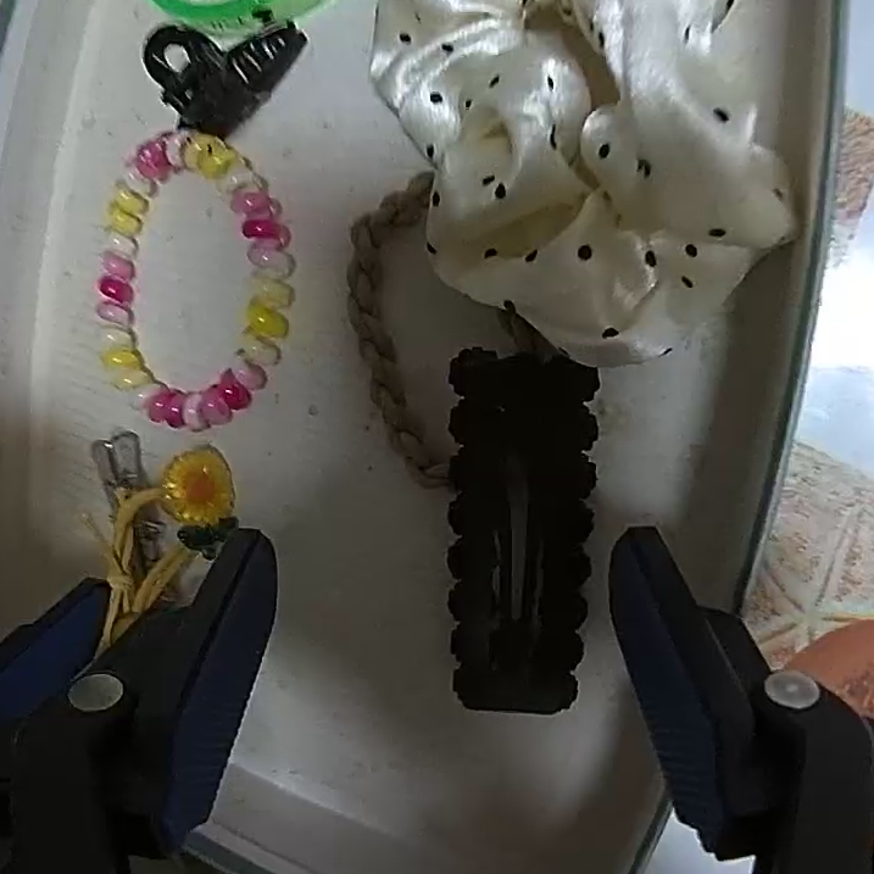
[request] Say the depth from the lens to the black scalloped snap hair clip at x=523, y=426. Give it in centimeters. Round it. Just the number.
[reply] 14
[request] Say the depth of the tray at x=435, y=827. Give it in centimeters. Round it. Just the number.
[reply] 17
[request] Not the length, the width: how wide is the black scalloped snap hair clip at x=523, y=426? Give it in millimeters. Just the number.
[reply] 28
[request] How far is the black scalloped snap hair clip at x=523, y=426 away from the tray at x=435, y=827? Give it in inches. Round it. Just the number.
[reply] 5
